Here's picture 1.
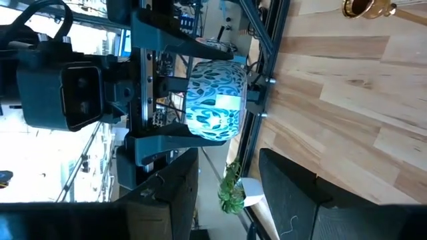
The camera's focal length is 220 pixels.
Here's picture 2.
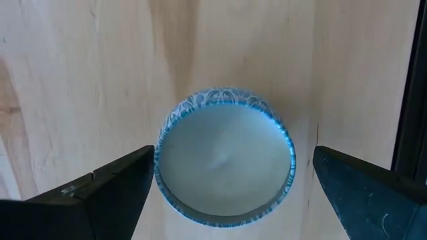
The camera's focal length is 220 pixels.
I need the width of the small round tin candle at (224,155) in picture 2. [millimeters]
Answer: 59
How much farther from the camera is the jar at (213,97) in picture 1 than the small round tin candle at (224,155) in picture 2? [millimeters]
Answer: 47
